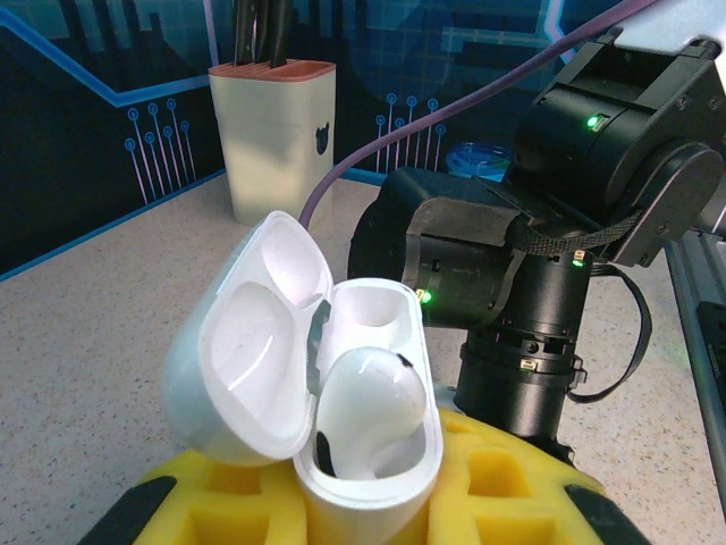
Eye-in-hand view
<question>Where along the depth axis is the open charging case at pixel 368,488, counting from the camera? No need to be exact. Don't use digits.</question>
<answer>fifty-five millimetres</answer>
<question>Locate the lid with one point.</question>
<answer>245,352</answer>
<question>Depth to the socket at pixel 368,316, please. No need to be exact. Don't use digits.</question>
<answer>ninety-five millimetres</answer>
<question>Report the point-to-point distance between the spot at 322,457 and the spot at 492,354. No need to be exact. Don't use digits.</question>
<answer>one hundred seventy-eight millimetres</answer>
